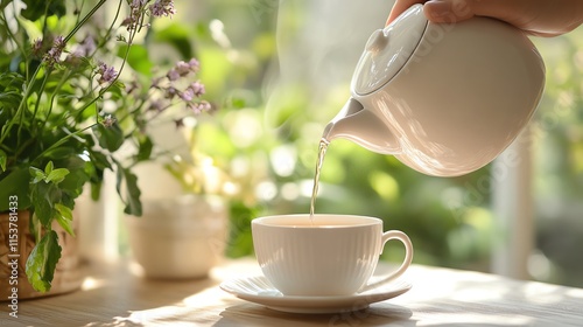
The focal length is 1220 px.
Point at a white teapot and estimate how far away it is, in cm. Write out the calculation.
Position in the image: (442, 94)
Edges: (328, 124), (542, 70)
Size in the image = √((542 − 328)² + (124 − 70)²) = 221 px
True size ≈ 17.0 cm
Distance = focal length × true size ÷ size in the image = 1220 × 17.0 ÷ 221 = 93.8 cm
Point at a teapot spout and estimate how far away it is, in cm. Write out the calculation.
Position in the image: (362, 129)
Edges: (334, 118), (400, 147)
Size in the image = √((400 − 334)² + (147 − 118)²) = 72 px
True size ≈ 5.8 cm
Distance = focal length × true size ÷ size in the image = 1220 × 5.8 ÷ 72 = 98.3 cm
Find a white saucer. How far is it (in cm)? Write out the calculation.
Position in the image: (309, 304)
Edges: (220, 287), (407, 290)
Size in the image = √((407 − 220)² + (290 − 287)²) = 187 px
True size ≈ 15.0 cm
Distance = focal length × true size ÷ size in the image = 1220 × 15.0 ÷ 187 = 97.9 cm
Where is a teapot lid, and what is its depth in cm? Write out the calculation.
Position in the image: (388, 50)
Edges: (356, 92), (422, 6)
Size in the image = √((422 − 356)² + (92 − 6)²) = 108 px
True size ≈ 8.5 cm
Distance = focal length × true size ÷ size in the image = 1220 × 8.5 ÷ 108 = 96.0 cm
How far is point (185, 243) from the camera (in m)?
1.209
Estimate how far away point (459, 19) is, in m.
0.941
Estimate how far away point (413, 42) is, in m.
0.935
